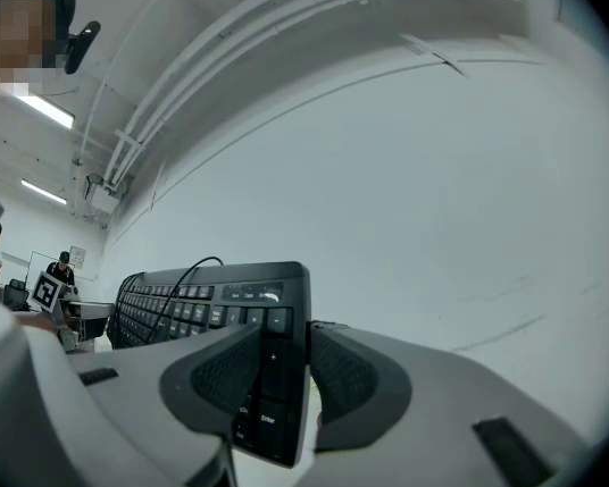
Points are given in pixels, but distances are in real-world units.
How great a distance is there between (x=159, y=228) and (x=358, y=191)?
59.06 inches

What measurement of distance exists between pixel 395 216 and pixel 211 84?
2959 millimetres

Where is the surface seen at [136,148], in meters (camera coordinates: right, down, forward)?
(-1.990, -1.154, 1.327)

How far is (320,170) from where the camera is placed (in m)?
0.617

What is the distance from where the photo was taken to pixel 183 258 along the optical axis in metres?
0.837

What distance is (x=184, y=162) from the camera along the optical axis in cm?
133.8

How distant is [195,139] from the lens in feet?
4.687

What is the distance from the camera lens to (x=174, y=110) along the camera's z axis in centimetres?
110.1

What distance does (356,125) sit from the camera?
0.614 metres

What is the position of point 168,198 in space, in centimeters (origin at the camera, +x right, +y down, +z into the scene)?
(-120.3, -40.4, 122.7)

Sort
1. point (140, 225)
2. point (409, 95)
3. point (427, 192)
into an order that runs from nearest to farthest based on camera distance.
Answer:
1. point (427, 192)
2. point (409, 95)
3. point (140, 225)

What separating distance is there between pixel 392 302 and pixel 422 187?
0.337m

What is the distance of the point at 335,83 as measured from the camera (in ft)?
2.521

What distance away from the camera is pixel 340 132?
2.093ft

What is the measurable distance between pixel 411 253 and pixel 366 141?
1.428ft

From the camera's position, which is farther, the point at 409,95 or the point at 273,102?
the point at 273,102

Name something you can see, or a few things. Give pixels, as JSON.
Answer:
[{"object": "keyboard", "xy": [188, 296]}]

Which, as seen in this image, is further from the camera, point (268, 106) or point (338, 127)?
point (268, 106)
